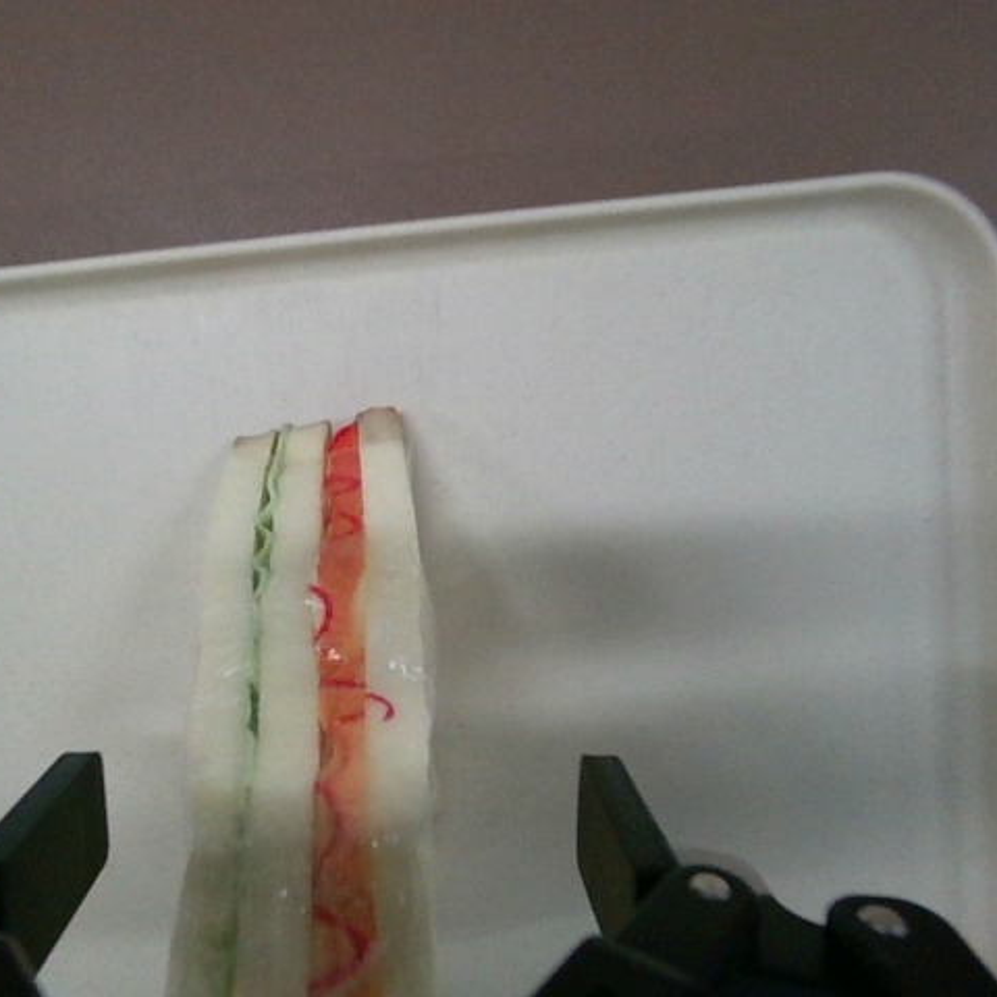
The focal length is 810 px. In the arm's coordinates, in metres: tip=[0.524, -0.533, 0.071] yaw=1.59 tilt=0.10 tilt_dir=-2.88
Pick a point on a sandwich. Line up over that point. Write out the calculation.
Sandwich: at (316, 709)
Where the gripper would land: (348, 767)
Error right in the picture ≈ -0.005 m
Error up in the picture ≈ 0.015 m
Picture right, in the arm's axes = (cos(yaw), sin(yaw)) = (cos(1.59), sin(1.59)) = (-0.019, 1.000)
Picture up, in the arm's axes = (-sin(yaw), cos(yaw)) = (-1.000, -0.019)
Move = error right × picture right + error up × picture up = -0.005 × (-0.019, 1.000) + 0.015 × (-1.000, -0.019) = (-0.015, -0.005) m
Target = tip + move = (0.524, -0.533) + (-0.015, -0.005) = (0.509, -0.538) m
Length of the move = √((-0.015)² + (-0.005)²) = 0.016 m
Lined up before the move (within 0.02 m)? 0.016 < 0.02, so yes
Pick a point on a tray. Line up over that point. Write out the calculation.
Tray: at (736, 522)
Where the gripper would land: (348, 767)
Error right in the picture ≈ 0.104 m
Error up in the picture ≈ 0.043 m
Picture right, in the arm's axes = (cos(yaw), sin(yaw)) = (cos(1.59), sin(1.59)) = (-0.019, 1.000)
Picture up, in the arm's axes = (-sin(yaw), cos(yaw)) = (-1.000, -0.019)
Move = error right × picture right + error up × picture up = 0.104 × (-0.019, 1.000) + 0.043 × (-1.000, -0.019) = (-0.045, 0.103) m
Target = tip + move = (0.524, -0.533) + (-0.045, 0.103) = (0.479, -0.430) m
Length of the move = √((-0.045)² + 0.103²) = 0.112 m
Lined up before the move (within 0.02 m)? 0.112 ≥ 0.02, so no
